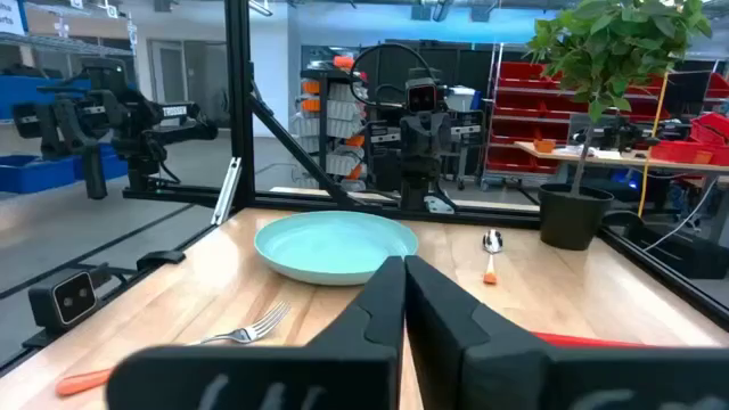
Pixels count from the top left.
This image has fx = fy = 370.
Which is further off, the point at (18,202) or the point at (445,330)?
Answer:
the point at (18,202)
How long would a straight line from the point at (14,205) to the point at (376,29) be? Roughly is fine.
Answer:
approximately 14 feet
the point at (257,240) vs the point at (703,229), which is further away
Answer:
the point at (703,229)
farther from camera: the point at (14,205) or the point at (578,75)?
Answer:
the point at (14,205)
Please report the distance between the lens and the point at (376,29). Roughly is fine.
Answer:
approximately 16 feet
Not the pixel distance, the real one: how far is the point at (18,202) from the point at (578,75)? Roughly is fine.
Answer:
approximately 14 feet
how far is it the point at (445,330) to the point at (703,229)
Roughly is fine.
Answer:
approximately 13 feet
